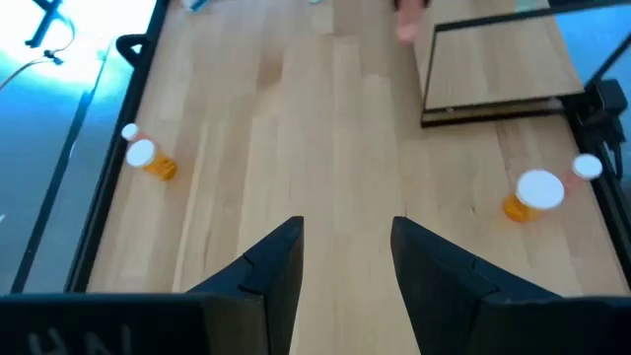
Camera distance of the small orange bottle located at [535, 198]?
It's roughly 34.5cm from the lens.

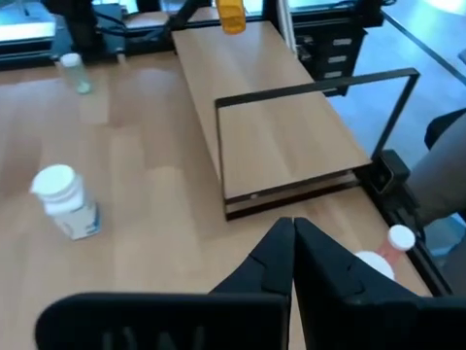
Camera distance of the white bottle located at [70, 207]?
It's roughly 32.6cm from the lens.

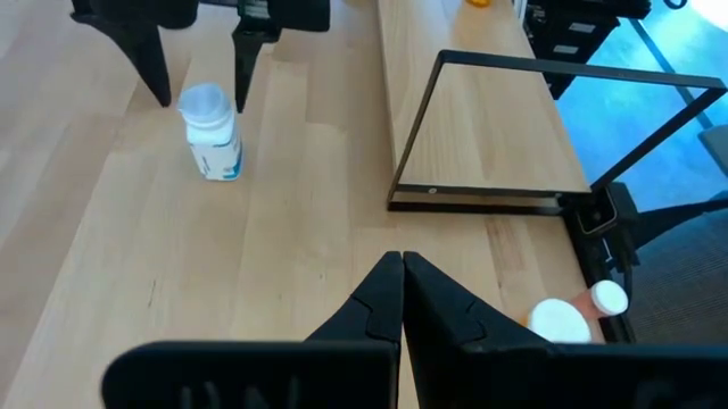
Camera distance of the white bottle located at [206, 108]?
It's roughly 29.9cm from the lens.

